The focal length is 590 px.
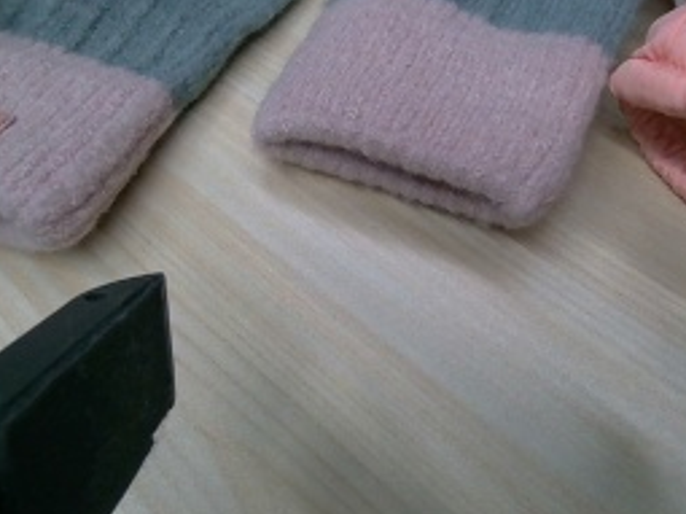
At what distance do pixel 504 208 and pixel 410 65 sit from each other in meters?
0.04

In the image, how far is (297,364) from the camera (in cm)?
13.0

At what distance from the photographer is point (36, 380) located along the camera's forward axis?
0.212 feet

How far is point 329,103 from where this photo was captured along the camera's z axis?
13.8cm

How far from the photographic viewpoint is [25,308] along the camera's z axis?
0.15 metres

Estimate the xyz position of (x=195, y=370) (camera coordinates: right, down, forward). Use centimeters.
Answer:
(-3.3, 2.5, 13.3)

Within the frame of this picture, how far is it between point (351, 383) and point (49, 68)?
125 mm

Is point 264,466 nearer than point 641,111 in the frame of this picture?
Yes

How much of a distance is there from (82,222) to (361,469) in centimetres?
9.0

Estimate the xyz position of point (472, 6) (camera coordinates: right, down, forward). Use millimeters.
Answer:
(35, -68, 155)

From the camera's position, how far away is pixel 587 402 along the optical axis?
4.63 inches

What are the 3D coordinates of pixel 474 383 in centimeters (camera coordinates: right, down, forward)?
(2.8, 2.7, 12.3)

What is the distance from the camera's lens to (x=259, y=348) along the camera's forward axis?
0.438ft

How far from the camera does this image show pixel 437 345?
12.8 centimetres

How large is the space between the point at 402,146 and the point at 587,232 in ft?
0.16

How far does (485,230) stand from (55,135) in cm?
11.3

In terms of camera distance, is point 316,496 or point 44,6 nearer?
point 316,496

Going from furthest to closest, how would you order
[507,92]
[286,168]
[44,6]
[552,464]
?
1. [44,6]
2. [286,168]
3. [507,92]
4. [552,464]

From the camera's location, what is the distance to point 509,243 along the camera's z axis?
138 millimetres

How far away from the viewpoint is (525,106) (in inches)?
5.20

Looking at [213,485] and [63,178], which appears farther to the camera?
[63,178]

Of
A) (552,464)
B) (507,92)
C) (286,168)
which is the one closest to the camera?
(552,464)

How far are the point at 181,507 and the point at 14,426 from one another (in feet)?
0.23
